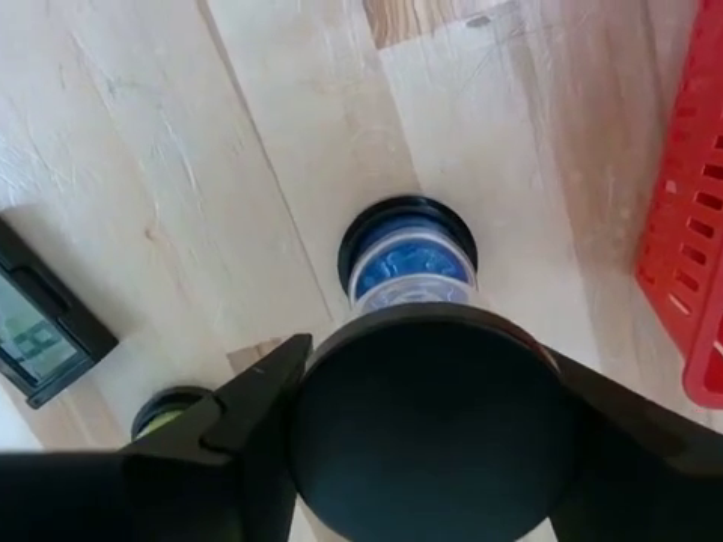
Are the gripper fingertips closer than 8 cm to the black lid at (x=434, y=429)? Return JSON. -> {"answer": true}
